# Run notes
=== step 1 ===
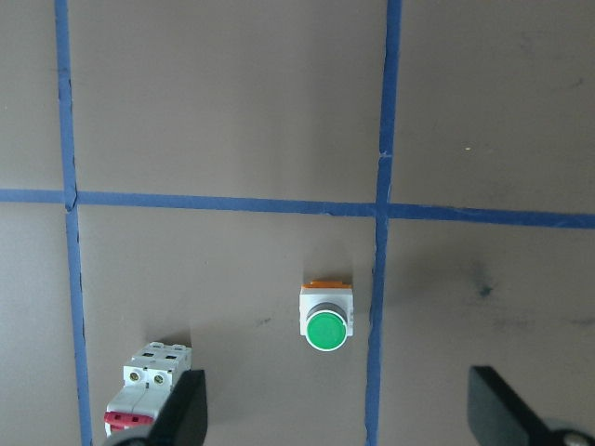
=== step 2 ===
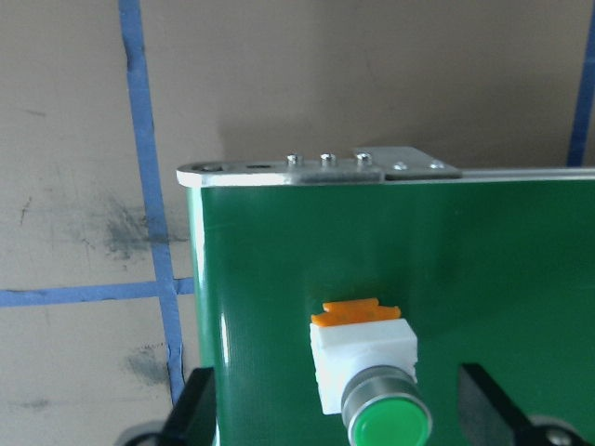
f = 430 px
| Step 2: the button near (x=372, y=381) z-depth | 16 centimetres |
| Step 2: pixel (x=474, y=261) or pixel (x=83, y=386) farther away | Pixel (x=83, y=386) |
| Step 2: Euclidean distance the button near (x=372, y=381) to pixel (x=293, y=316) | 4 centimetres |
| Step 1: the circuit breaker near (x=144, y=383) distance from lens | 30 centimetres |
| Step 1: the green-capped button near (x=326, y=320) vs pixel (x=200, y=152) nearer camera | The green-capped button near (x=326, y=320) |
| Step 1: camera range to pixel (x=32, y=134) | 32 centimetres |
